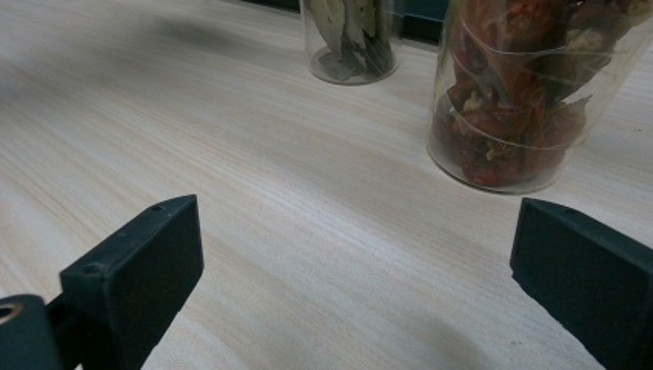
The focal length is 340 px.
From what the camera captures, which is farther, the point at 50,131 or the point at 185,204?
the point at 50,131

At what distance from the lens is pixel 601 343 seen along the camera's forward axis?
67 millimetres

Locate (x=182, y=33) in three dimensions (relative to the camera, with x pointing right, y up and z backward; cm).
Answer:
(-12.7, 13.4, -29.4)

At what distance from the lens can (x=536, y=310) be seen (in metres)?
0.12

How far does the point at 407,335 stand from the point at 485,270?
0.04m

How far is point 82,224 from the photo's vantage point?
15.7cm

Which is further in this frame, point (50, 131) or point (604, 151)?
point (50, 131)

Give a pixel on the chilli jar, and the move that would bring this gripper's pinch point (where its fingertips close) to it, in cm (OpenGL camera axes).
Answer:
(530, 93), offset (6.3, 3.9, -0.4)

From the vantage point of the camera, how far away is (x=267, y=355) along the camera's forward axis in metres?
0.11

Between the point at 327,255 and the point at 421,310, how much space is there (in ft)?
0.14

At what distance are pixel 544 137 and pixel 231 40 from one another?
0.24m

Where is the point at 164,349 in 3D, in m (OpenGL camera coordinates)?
(-0.057, -0.058, -0.117)

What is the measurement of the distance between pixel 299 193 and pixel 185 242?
8.6 cm

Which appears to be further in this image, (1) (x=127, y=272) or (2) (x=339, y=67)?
(2) (x=339, y=67)

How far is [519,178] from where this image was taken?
0.14m

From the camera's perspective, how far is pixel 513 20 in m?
0.10

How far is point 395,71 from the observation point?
0.740 ft

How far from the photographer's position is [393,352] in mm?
111
